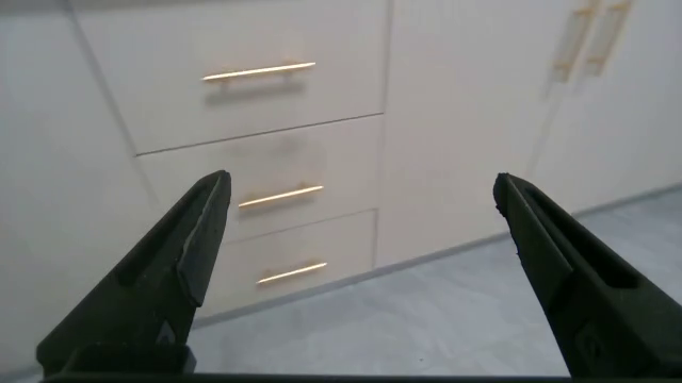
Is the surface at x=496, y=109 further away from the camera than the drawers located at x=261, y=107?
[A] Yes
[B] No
A
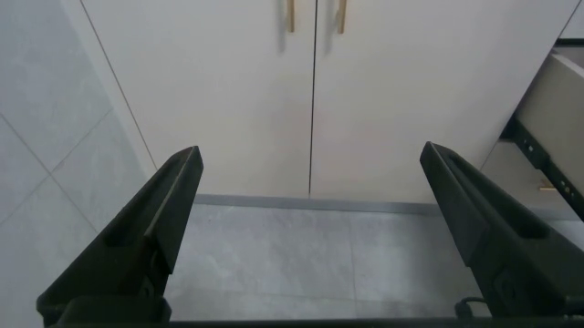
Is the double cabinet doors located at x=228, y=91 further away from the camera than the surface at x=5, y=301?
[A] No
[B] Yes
B
